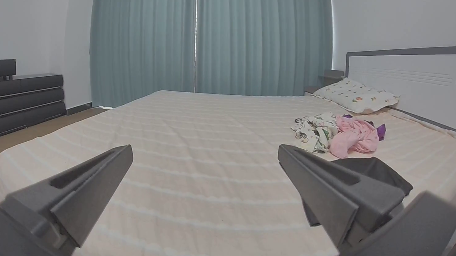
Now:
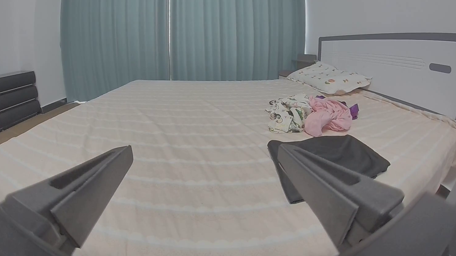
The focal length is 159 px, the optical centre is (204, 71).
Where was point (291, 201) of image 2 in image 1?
[311, 224]
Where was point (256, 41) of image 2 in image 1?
[282, 56]
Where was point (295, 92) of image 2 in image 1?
[322, 110]
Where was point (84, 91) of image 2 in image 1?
[110, 98]
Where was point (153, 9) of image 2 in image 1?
[180, 21]
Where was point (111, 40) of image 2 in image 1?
[138, 50]
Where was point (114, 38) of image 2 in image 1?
[142, 48]
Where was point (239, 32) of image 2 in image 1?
[265, 46]
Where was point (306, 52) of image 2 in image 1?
[333, 68]
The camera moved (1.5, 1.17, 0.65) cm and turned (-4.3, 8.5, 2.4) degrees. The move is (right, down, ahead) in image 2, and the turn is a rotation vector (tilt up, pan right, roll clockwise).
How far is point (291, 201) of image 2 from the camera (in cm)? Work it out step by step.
In image 1: (311, 224)
Lens distortion: too large to triangulate
Estimated depth ≈ 24.3 cm
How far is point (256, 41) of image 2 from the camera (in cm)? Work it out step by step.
In image 1: (282, 56)
Lens distortion: too large to triangulate
Estimated depth ≈ 183.6 cm
